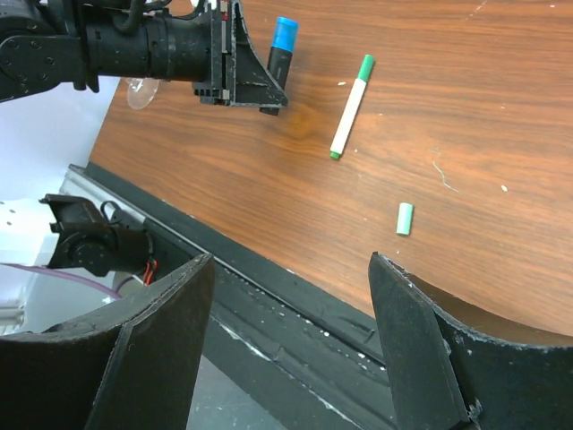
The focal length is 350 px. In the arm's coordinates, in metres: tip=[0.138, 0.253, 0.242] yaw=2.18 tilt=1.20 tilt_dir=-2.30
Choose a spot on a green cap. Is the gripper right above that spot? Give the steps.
Green cap: at (367, 66)
Where the gripper would land: (411, 290)
Error right in the picture: about -0.021 m
Error up in the picture: about 0.246 m
Picture right, in the arm's axes = (cos(yaw), sin(yaw)) = (cos(2.18), sin(2.18)) = (-0.572, 0.820)
Picture up, in the arm's axes = (-sin(yaw), cos(yaw)) = (-0.820, -0.572)
Move = error right * picture right + error up * picture up = -0.021 * (-0.572, 0.820) + 0.246 * (-0.820, -0.572) = (-0.190, -0.158) m
Goal = tip + move = (0.138, 0.253) + (-0.190, -0.158) = (-0.052, 0.095) m
Length of the move = sqrt((-0.190)^2 + (-0.158)^2) = 0.247 m
Lined up (within 0.02 m)? 0.247 >= 0.02, so no
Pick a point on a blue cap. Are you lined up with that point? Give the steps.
Blue cap: at (287, 27)
Where the gripper would land: (411, 290)
Error right in the picture: about -0.090 m
Error up in the picture: about 0.286 m
Picture right, in the arm's axes = (cos(yaw), sin(yaw)) = (cos(2.18), sin(2.18)) = (-0.572, 0.820)
Picture up, in the arm's axes = (-sin(yaw), cos(yaw)) = (-0.820, -0.572)
Move = error right * picture right + error up * picture up = -0.090 * (-0.572, 0.820) + 0.286 * (-0.820, -0.572) = (-0.183, -0.237) m
Goal = tip + move = (0.138, 0.253) + (-0.183, -0.237) = (-0.045, 0.016) m
Length of the move = sqrt((-0.183)^2 + (-0.237)^2) = 0.299 m
Lined up (within 0.02 m)? 0.299 >= 0.02, so no
